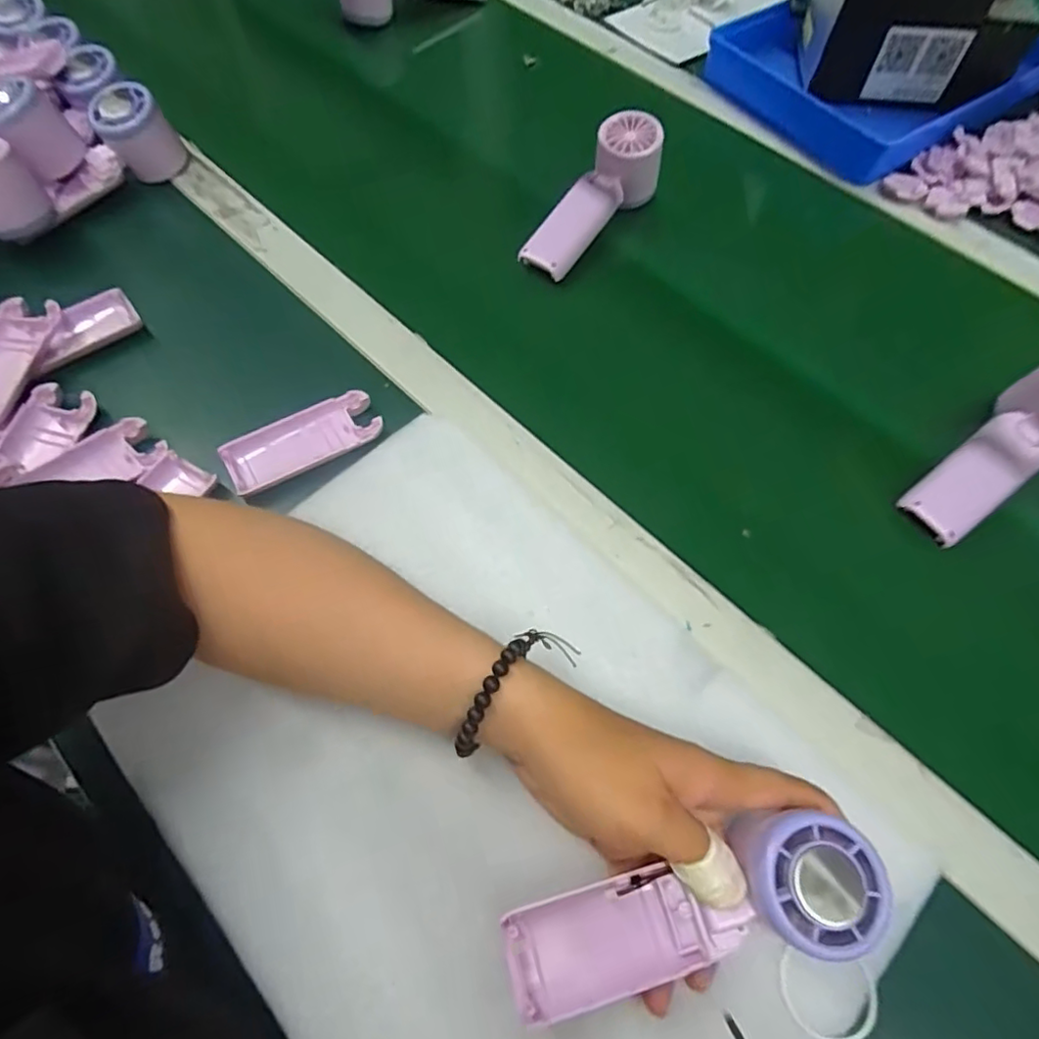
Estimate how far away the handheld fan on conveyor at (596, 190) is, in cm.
52.1
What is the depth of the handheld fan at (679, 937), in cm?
27.5
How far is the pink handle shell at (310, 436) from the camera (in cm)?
42.5
